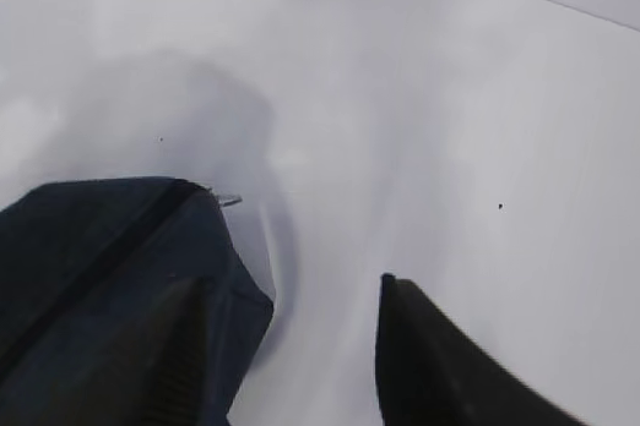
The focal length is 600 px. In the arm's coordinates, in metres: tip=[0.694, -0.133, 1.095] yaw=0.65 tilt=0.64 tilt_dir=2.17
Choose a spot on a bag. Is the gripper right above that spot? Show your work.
Bag: at (147, 318)
Spot straight below the gripper: (265, 323)
Gap right in the picture ≈ -0.024 m
Gap up in the picture ≈ 0.001 m
Picture right, in the arm's axes = (cos(yaw), sin(yaw)) = (cos(0.65), sin(0.65)) = (0.796, 0.605)
Picture up, in the arm's axes = (-sin(yaw), cos(yaw)) = (-0.605, 0.796)
Move = gap right × picture right + gap up × picture up = -0.024 × (0.796, 0.605) + 0.001 × (-0.605, 0.796) = (-0.020, -0.014) m
Target = tip + move = (0.694, -0.133) + (-0.020, -0.014) = (0.674, -0.147) m
Length of the move = √((-0.020)² + (-0.014)²) = 0.024 m
Lined up (within 0.02 m)? 0.024 ≥ 0.02, so no
